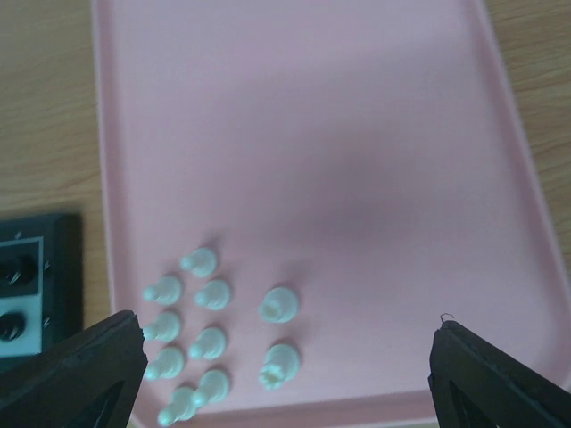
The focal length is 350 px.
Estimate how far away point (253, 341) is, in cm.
18.2
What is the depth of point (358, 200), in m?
0.184
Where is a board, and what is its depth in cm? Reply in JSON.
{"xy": [40, 234], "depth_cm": 20.2}
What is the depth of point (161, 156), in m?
0.210
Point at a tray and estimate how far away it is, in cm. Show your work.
Location: (312, 134)
Edge pixels: (107, 220), (541, 196)
Span in pixels = sqrt((541 - 107)**2 + (220 - 196)**2) = 435 px
True span ~ 22.9 cm
Distance = focal length * true span / span in pixels = 350 * 22.9 / 435 = 18.4 cm
